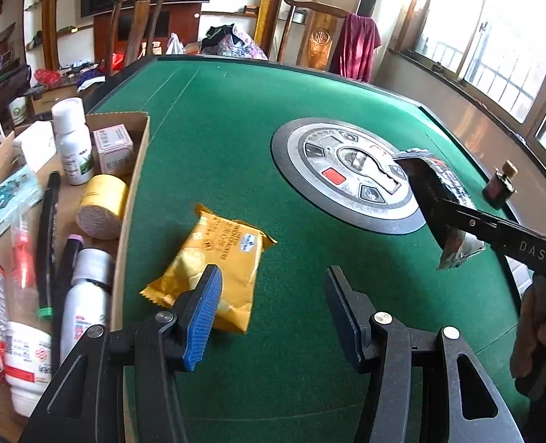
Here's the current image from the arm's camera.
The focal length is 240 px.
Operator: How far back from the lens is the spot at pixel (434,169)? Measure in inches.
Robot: about 6.9 in
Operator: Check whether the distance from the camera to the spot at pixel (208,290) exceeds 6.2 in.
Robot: no
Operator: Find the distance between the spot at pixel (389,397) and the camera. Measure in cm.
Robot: about 4.3 cm
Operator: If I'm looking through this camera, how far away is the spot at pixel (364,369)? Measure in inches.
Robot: about 2.5 in
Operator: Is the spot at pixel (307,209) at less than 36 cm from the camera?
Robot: yes
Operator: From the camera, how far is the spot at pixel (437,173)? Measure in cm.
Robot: about 17.2 cm
